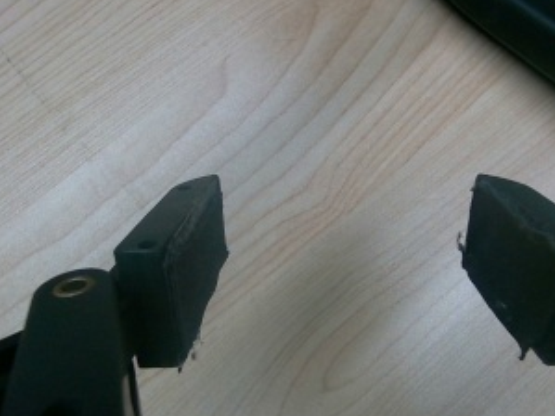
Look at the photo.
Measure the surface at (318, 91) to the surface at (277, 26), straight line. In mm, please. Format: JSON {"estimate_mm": 36}
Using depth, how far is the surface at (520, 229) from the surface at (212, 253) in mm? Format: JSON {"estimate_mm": 69}
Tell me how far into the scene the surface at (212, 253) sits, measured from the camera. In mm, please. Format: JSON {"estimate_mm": 99}
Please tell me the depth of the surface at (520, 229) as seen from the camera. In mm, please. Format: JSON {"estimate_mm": 79}
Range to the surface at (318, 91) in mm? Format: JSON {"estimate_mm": 172}
